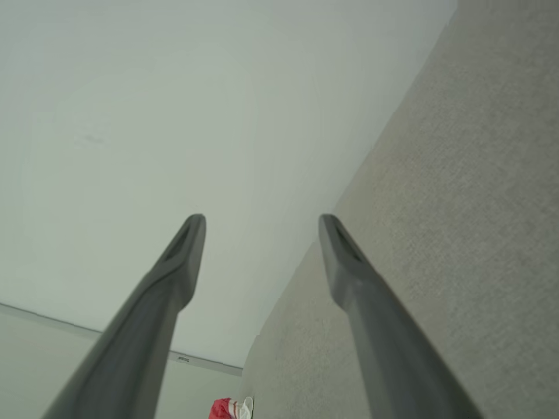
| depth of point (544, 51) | 0.192 metres |
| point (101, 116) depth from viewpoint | 0.573 metres |
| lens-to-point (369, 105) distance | 0.549 metres |
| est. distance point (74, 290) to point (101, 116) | 0.654 metres |
